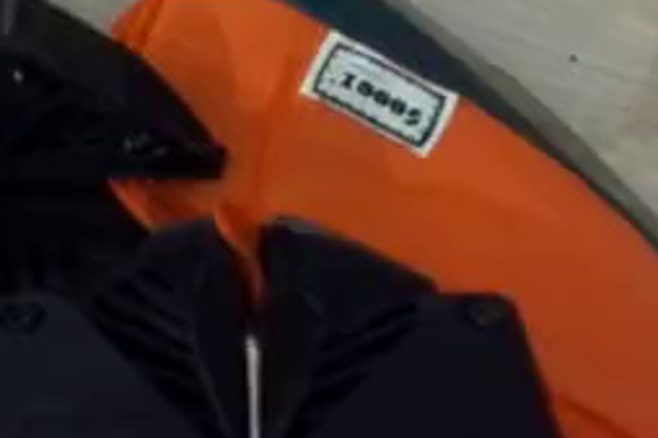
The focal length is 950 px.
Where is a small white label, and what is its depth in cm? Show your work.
Position in the image: (353, 81)
Edge pixels: (314, 59), (443, 127)
Size in the image = √((443 - 314)² + (127 - 59)²) = 146 px
Actual size ≈ 3.7 cm
Distance from the camera = focal length × actual size / size in the image = 950 × 3.7 / 146 = 24.1 cm
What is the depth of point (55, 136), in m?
0.18
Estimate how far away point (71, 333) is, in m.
0.14
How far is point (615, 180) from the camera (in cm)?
28.3
